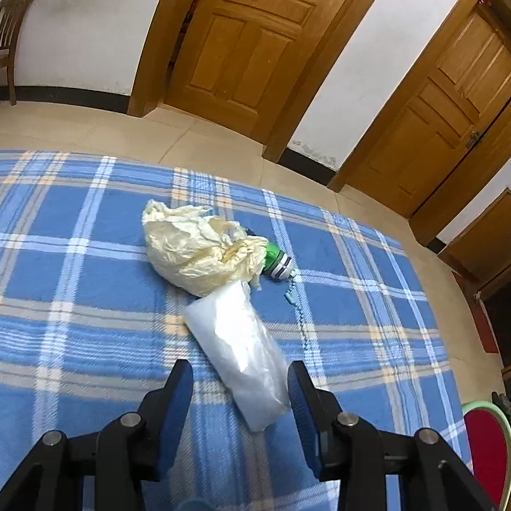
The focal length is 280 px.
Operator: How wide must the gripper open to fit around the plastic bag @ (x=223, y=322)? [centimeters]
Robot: 3.2 cm
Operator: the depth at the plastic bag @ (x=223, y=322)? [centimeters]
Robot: 13.3 cm
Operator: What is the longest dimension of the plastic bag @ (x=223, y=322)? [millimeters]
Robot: 69 mm
